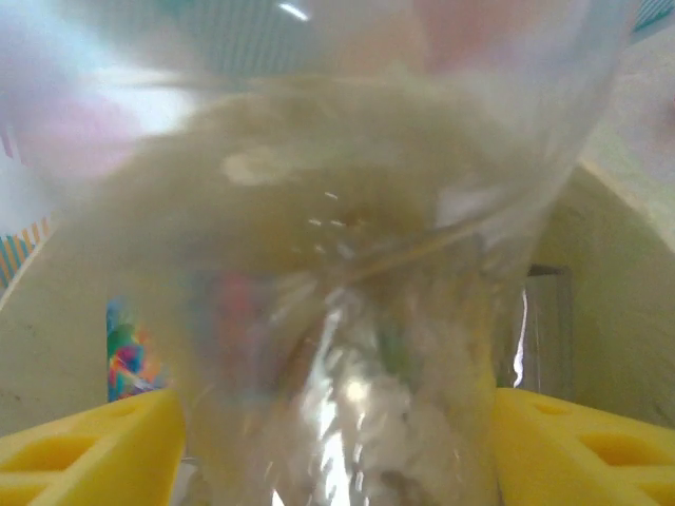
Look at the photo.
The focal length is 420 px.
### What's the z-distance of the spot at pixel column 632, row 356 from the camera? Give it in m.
0.117 m

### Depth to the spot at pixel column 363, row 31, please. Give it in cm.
34.1 cm

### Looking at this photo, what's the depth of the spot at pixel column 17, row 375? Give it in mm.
180 mm

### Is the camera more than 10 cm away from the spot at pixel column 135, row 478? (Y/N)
N

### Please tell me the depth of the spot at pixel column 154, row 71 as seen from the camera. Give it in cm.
31.4 cm

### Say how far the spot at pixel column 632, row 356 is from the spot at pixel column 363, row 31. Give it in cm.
31.6 cm

